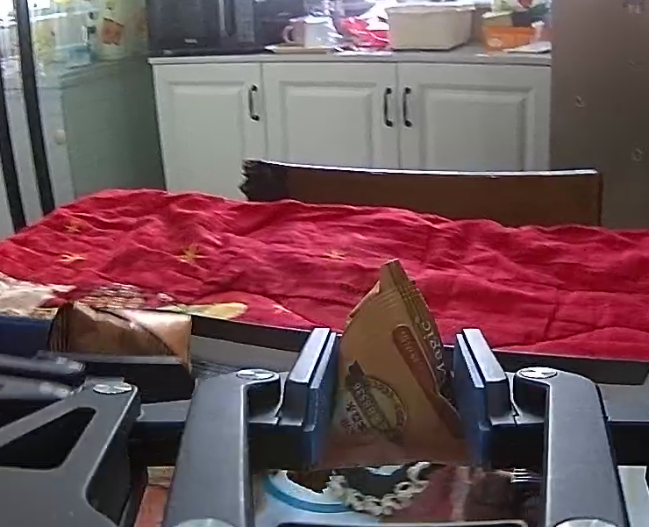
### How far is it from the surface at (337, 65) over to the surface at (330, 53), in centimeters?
Approximately 4.2 centimeters.

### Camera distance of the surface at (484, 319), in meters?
Approximately 0.451 meters.

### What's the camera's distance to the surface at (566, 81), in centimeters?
Approximately 126.8 centimeters.

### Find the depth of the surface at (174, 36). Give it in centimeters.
Approximately 210.9 centimeters.

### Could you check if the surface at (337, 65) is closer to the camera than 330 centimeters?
Yes.

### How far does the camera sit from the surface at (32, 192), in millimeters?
Approximately 1936 millimeters.

